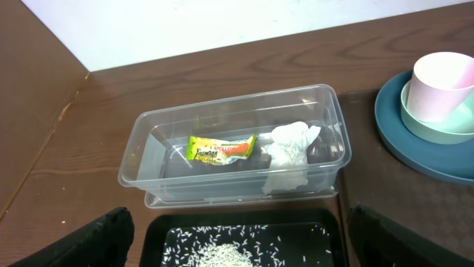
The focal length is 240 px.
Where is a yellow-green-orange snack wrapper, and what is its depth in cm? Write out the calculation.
Location: (218, 152)
Opposite edges: (186, 151), (251, 149)
Size in pixels = sqrt((251 - 186)^2 + (151 - 149)^2) = 65 px
True size ≈ 12.0 cm
Depth = focal length * true size / size in pixels = 240 * 12.0 / 65 = 44.3 cm
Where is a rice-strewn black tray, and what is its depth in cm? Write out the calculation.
Location: (308, 245)
Opposite edges: (145, 237), (340, 237)
Size in pixels = 340 - 145 = 195 px
True size ≈ 28.3 cm
Depth = focal length * true size / size in pixels = 240 * 28.3 / 195 = 34.8 cm
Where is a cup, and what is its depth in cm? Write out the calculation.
Location: (440, 74)
Opposite edges: (440, 52), (440, 121)
Size in pixels = 121 - 52 = 69 px
True size ≈ 9.9 cm
Depth = focal length * true size / size in pixels = 240 * 9.9 / 69 = 34.4 cm
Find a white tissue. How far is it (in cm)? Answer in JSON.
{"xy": [293, 136], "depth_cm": 38.9}
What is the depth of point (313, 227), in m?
0.338
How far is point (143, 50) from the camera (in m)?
0.669
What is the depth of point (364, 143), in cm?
39.1
